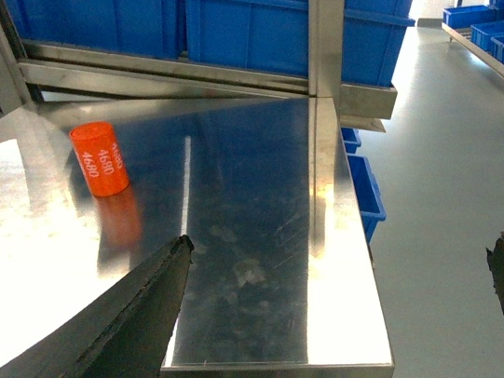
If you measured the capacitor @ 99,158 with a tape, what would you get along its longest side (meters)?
Approximately 0.095 meters.
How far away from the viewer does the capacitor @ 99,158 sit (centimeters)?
Maybe 44.6 centimeters.
